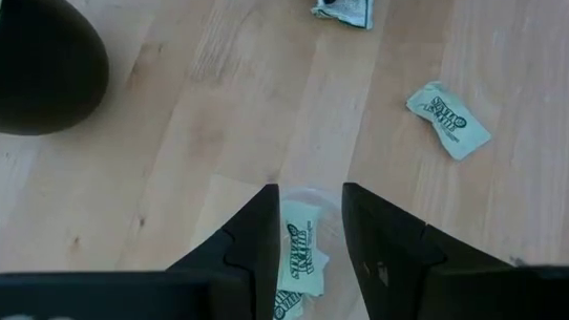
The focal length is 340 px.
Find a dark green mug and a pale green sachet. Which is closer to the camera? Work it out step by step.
Dark green mug: at (23, 59), depth ~ 18.8 cm
Pale green sachet: at (434, 103), depth ~ 24.4 cm
Compare the depths: 18.8 < 24.4
Closer: dark green mug
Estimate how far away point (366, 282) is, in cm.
8.4
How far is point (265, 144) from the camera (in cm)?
25.2
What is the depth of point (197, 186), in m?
0.248
